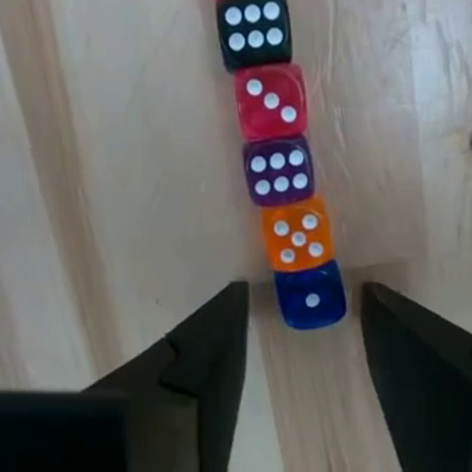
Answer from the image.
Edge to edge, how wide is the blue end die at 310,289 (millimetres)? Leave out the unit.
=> 14
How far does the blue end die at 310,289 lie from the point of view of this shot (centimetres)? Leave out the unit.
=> 9.7
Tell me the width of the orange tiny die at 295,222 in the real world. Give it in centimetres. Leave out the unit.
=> 1.4
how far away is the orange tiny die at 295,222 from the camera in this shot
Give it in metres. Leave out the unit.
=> 0.094
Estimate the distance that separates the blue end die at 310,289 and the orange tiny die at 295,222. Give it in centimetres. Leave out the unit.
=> 1.5
